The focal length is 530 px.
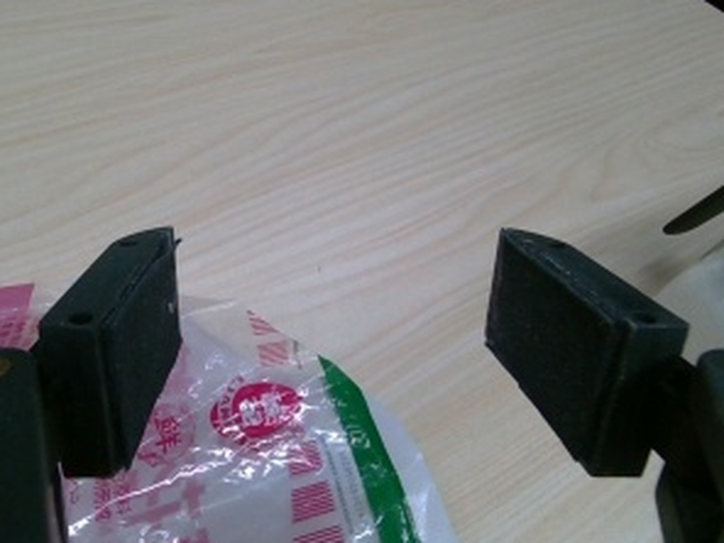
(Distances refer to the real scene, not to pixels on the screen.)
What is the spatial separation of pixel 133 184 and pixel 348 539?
19.0cm

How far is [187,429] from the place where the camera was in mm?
164

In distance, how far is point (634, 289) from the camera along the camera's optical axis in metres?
0.087

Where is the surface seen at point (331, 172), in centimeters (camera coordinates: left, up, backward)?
(1.7, 5.4, -28.7)

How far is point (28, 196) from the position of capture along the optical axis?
234mm

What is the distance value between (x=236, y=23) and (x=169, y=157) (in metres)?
0.134

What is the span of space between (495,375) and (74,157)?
228 mm

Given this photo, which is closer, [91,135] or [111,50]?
[91,135]

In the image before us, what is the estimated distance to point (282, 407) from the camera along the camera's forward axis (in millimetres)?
175

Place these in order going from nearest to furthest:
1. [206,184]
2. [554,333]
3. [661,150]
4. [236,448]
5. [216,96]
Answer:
1. [554,333]
2. [236,448]
3. [206,184]
4. [216,96]
5. [661,150]

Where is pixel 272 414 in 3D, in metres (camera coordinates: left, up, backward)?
(0.030, -0.047, -0.173)

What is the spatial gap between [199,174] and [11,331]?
4.84 inches

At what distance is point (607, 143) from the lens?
0.356 metres

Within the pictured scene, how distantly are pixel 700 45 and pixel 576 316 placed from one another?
48.5 cm

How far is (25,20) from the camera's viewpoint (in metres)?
0.303

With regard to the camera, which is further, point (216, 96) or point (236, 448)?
point (216, 96)

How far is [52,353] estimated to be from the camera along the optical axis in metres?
0.068

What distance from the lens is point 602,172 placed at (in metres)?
0.338

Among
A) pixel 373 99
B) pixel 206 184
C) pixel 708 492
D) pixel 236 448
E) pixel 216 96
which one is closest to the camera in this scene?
pixel 708 492

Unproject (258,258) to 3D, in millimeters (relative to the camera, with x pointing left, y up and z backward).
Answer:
(49, 6, -245)

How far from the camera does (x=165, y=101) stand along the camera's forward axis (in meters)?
0.290

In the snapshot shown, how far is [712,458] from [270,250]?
20.5cm

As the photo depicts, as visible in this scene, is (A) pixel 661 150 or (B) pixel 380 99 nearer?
(B) pixel 380 99
